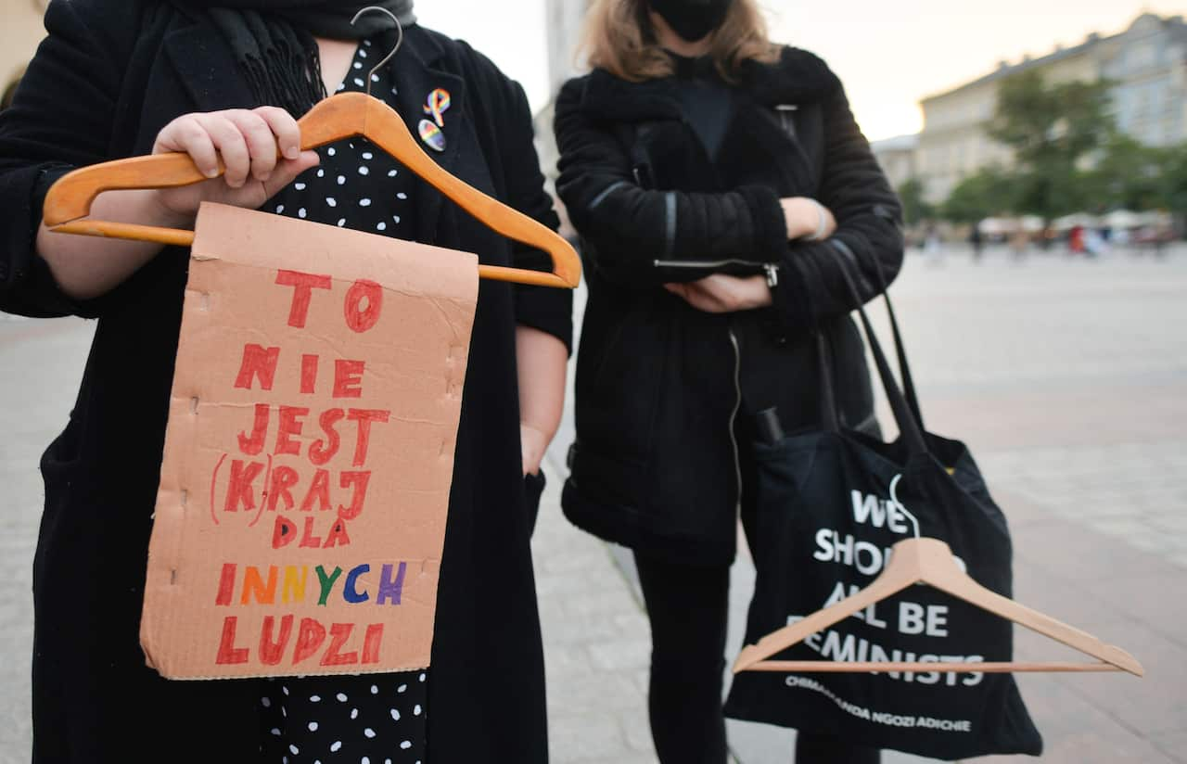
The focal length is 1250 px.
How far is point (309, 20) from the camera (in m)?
1.199
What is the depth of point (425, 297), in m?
1.053
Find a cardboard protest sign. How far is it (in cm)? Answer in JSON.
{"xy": [308, 450], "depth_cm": 103.1}
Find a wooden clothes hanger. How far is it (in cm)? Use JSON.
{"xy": [314, 132], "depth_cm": 103.6}
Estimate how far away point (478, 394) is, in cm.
124.1
